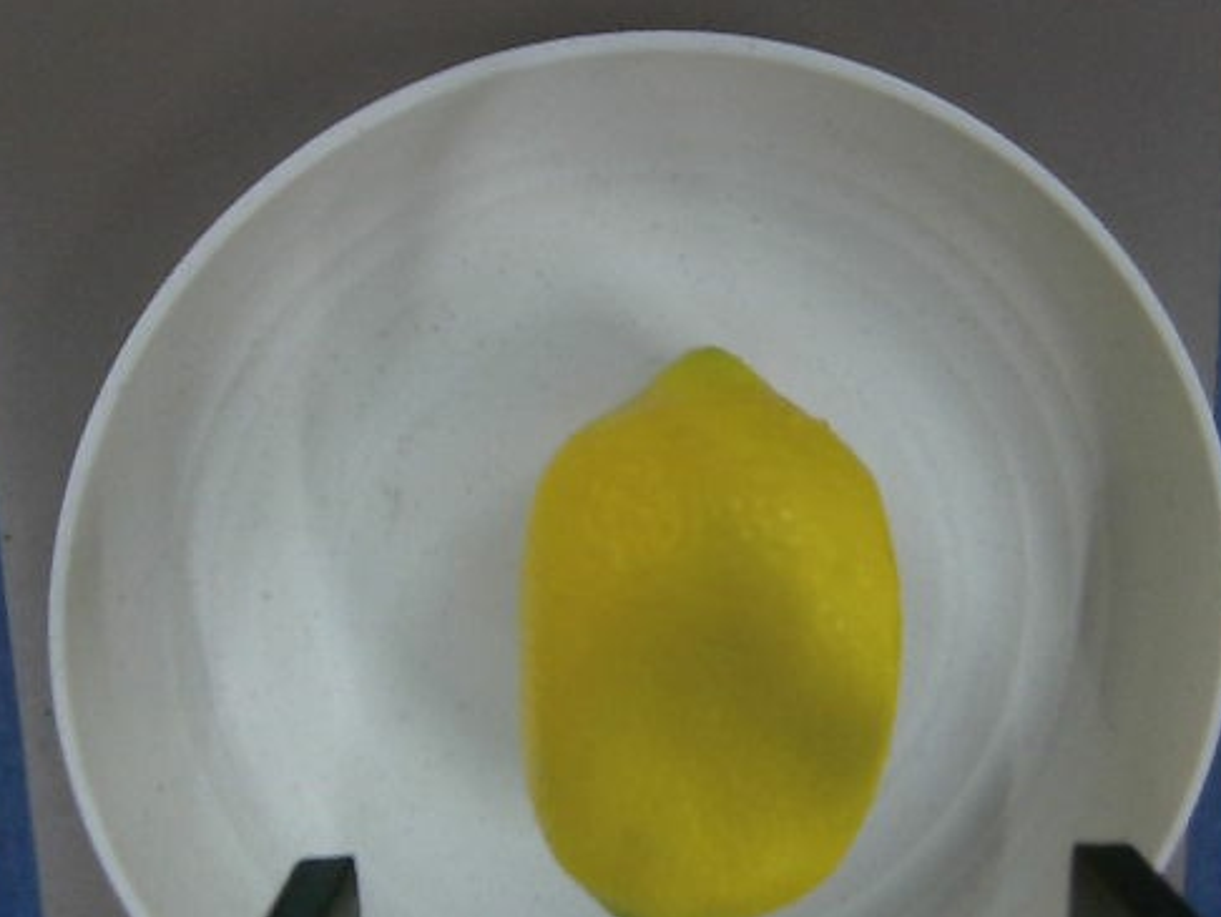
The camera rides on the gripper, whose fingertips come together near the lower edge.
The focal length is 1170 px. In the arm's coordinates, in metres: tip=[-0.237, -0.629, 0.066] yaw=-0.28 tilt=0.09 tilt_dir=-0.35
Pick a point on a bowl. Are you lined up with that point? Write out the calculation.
Bowl: at (340, 403)
Spot straight below the gripper: (705, 871)
Gap right in the image: about -0.055 m
Gap up in the image: about 0.062 m
Image right, in the arm's axes = (cos(yaw), sin(yaw)) = (cos(-0.28), sin(-0.28)) = (0.961, -0.276)
Image up, in the arm's axes = (-sin(yaw), cos(yaw)) = (0.276, 0.961)
Move = gap right * image right + gap up * image up = -0.055 * (0.961, -0.276) + 0.062 * (0.276, 0.961) = (-0.036, 0.075) m
Goal = tip + move = (-0.237, -0.629) + (-0.036, 0.075) = (-0.273, -0.554) m
Distance to move = sqrt((-0.036)^2 + 0.075^2) = 0.083 m
Lined up (within 0.02 m)? 0.083 >= 0.02, so no
